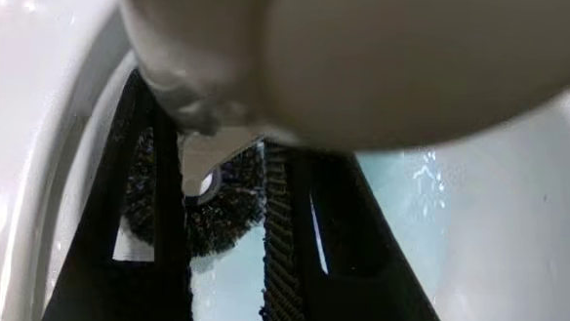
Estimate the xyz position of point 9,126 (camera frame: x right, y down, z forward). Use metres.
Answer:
(-0.114, -0.014, 0.246)

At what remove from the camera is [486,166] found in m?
0.41

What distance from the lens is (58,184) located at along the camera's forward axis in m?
0.28

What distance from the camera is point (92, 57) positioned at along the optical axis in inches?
10.73

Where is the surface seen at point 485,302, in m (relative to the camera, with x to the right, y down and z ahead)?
(0.109, 0.079, 0.391)

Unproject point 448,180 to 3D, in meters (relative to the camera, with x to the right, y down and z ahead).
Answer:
(0.098, 0.011, 0.422)

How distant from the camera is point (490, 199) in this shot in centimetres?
40.3

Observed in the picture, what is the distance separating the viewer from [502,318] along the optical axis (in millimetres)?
381

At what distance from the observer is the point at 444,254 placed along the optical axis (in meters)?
0.41

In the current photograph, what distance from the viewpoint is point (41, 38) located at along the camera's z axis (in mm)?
256

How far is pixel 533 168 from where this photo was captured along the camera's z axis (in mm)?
384

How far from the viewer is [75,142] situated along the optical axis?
0.963ft

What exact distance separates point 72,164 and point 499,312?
0.813ft
